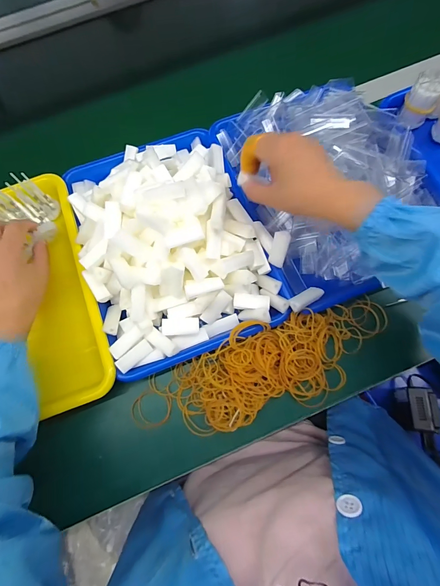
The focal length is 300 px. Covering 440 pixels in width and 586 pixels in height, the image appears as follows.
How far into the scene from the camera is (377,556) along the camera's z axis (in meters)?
0.205

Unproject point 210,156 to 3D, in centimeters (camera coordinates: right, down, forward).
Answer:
(-1.5, -20.1, 43.3)

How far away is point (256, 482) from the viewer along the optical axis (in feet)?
1.091

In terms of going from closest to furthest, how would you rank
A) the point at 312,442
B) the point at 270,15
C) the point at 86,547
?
the point at 312,442 < the point at 86,547 < the point at 270,15

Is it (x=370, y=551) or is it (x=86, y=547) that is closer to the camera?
(x=370, y=551)

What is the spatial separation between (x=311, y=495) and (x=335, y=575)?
0.215ft

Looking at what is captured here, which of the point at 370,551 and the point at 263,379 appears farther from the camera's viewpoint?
the point at 263,379

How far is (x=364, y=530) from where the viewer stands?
0.226m

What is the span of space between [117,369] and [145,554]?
0.595 ft

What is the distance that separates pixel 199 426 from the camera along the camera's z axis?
1.212 feet

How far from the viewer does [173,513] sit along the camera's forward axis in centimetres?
31.6

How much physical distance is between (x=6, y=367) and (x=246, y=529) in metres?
0.276

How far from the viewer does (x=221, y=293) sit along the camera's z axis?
37.3 centimetres

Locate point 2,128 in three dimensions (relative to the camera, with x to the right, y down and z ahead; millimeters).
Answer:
(-917, -694, 1247)

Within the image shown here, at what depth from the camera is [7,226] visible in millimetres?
343

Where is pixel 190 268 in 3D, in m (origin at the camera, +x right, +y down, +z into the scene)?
(-0.034, -0.029, 0.349)

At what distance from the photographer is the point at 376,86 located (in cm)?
51.3

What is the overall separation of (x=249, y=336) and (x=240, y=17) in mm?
1858

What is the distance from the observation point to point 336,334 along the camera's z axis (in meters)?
0.392

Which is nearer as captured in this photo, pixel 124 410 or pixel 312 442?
pixel 124 410

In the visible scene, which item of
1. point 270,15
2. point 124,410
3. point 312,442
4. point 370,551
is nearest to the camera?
point 370,551

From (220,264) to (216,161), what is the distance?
0.569 feet

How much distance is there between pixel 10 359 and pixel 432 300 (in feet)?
1.375
